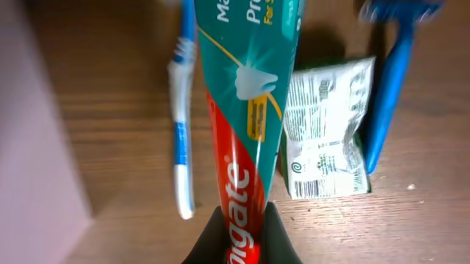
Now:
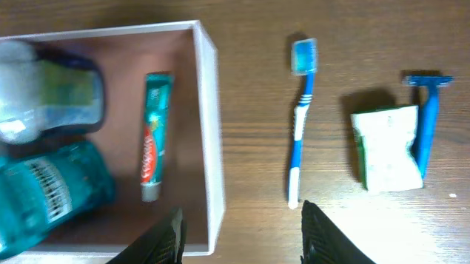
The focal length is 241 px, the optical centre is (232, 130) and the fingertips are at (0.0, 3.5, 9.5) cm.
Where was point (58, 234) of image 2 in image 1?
out of view
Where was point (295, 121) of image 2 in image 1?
[171, 89]
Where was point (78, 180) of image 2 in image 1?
out of view
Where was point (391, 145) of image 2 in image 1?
[325, 129]
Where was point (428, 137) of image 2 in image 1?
[387, 109]
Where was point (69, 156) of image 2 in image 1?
out of view
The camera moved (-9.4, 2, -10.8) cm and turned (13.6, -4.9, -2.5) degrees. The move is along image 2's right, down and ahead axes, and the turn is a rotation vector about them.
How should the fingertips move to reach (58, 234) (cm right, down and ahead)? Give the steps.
Match in image 1: out of view, so can't triangulate
Depth by eye ~ 24.7 cm
Right of the camera ~ -18.1 cm
Down from the camera ~ 10.8 cm
From the fingertips = (right, down, depth) - fingertips = (-18.1, 10.8, 24.7) - (0.0, 3.5, 9.5) = (-18.1, 7.3, 15.2) cm
Between the fingers? no
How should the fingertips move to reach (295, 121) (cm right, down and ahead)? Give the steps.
Match in image 1: (171, 89)
Lens distortion: small
Without the rotation = (171, 89) rotated by (-13.6, 4.9, 2.5) degrees = (194, 145)
Shift in x = 194 - 295 = -101 px
Pixels from centre = 194 - 232 = -38 px
Depth = (focal length * move right - pixels from centre * move ahead) / shift = (241 * (-9.4) - (-38) * (-10.8)) / (-101) = (-2265.4 - 410.4) / (-101) = -2675.8 / (-101) = 26.5 cm
Right of the camera = (x - centre x) * depth / focal length = (295 - 232) * 26.5 / 241 = 6.9 cm
Down from the camera = (y - centre y) * depth / focal length = (121 - 130) * 26.5 / 241 = -1.0 cm
From the fingertips = (right, down, depth) - fingertips = (6.9, -1.0, 26.5) - (0.0, 3.5, 9.5) = (6.9, -4.5, 17.0) cm
Between the fingers? no
